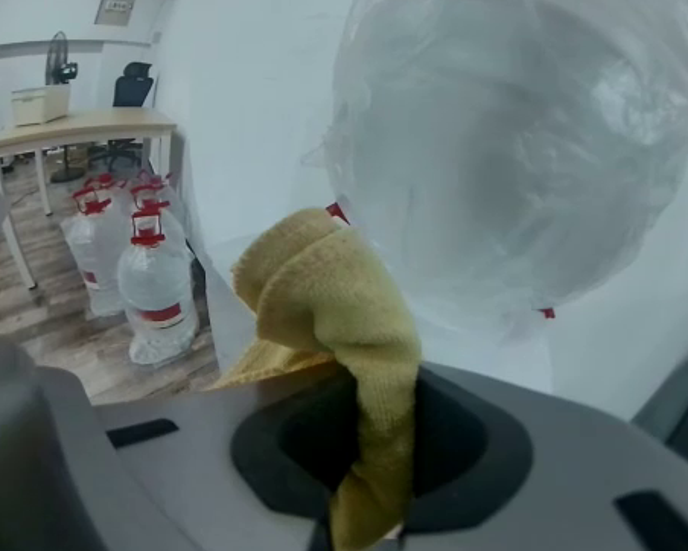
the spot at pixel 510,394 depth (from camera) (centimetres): 6.2
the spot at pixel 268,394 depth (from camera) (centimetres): 7.7
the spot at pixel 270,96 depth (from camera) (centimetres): 49.9
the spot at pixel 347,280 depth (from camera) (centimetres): 8.6
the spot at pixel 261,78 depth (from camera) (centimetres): 50.6
